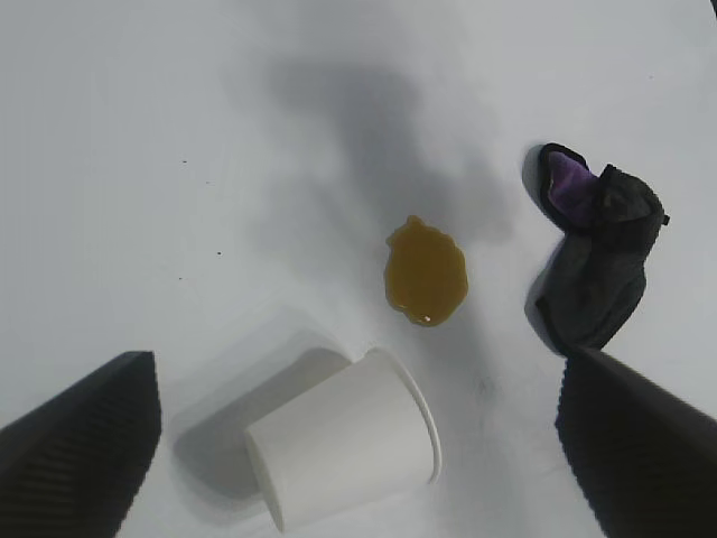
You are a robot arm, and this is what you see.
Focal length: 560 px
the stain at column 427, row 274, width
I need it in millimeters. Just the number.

66

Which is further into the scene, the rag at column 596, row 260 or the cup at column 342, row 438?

rag

